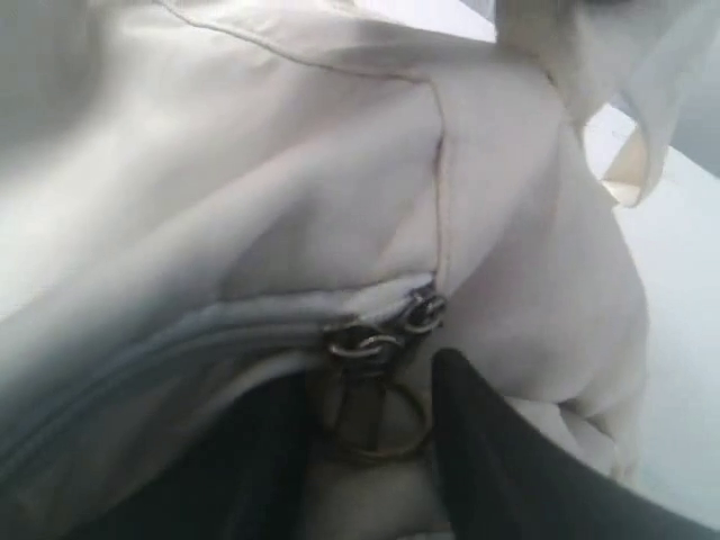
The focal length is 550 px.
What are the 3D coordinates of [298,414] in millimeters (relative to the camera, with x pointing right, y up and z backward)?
(-10, -28, -92)

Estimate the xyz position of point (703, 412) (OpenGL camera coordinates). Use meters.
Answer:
(0.200, -0.097, -0.326)

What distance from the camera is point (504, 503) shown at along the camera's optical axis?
0.213ft

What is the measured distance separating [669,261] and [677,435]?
125mm

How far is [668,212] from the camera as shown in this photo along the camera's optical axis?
1.357 feet

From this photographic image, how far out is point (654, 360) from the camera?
341 mm

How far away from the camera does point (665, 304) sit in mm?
366

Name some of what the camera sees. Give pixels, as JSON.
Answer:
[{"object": "grey curved zipper", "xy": [170, 350]}]

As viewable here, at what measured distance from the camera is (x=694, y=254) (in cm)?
39.4

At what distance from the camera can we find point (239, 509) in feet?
0.21

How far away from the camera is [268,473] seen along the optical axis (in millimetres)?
74

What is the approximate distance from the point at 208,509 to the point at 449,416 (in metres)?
0.04

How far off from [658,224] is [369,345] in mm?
372

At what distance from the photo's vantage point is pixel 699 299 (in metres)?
0.37
